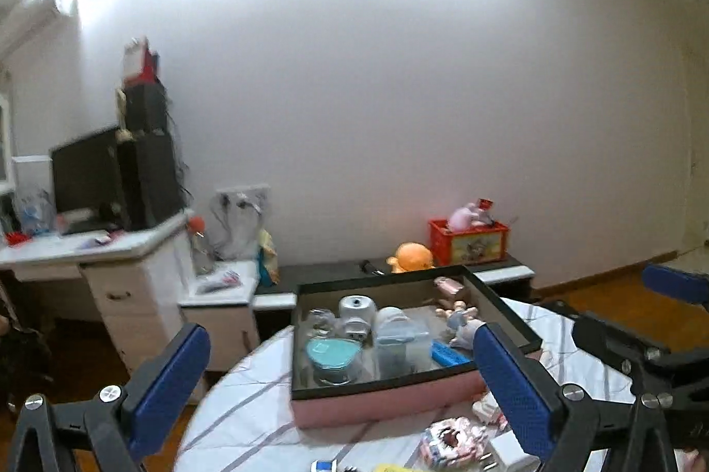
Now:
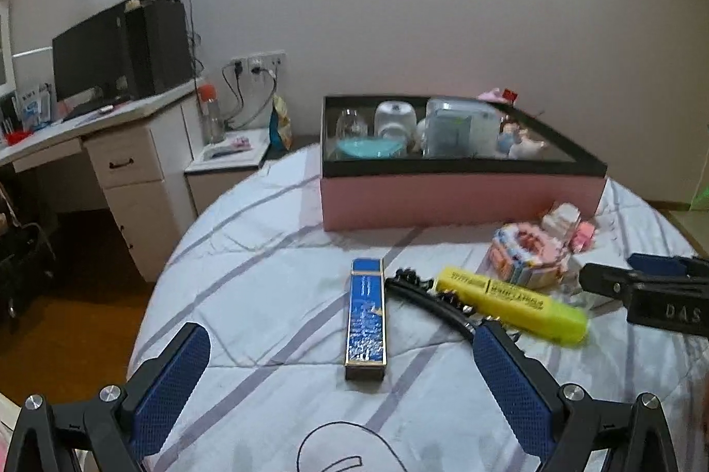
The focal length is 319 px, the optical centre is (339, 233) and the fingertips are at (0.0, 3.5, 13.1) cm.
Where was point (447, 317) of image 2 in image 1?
out of view
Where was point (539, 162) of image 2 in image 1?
[468, 365]
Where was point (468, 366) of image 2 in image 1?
out of view
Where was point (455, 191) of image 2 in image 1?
[395, 399]
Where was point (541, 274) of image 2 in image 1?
[456, 463]
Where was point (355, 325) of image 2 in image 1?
out of view
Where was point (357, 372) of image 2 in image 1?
out of view
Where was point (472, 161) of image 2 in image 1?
[409, 376]
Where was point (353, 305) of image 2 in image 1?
out of view
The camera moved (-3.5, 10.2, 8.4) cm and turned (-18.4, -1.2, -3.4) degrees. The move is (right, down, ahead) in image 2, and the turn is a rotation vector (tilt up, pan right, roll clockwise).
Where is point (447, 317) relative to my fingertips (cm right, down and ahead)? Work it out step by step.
Match in image 1: out of view, so can't triangulate
Depth by eye: about 16.5 cm
Right of the camera: about 6.0 cm
Down from the camera: about 4.6 cm
Offset = (right, down, depth) - fingertips = (6.0, 4.6, 16.5) - (0.0, 3.5, 13.1) = (6.0, 1.1, 3.4) cm
Is that point where the fingertips would close? no
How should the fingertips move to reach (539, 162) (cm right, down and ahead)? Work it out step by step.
Match in image 1: (468, 365)
Lens distortion: too large to triangulate
Depth by eye: about 22.1 cm
Right of the camera: about 16.5 cm
Down from the camera: about -5.9 cm
Offset = (right, down, depth) - fingertips = (16.5, -5.9, 22.1) - (0.0, 3.5, 13.1) = (16.5, -9.4, 9.0) cm
Is that point where the fingertips would close? no
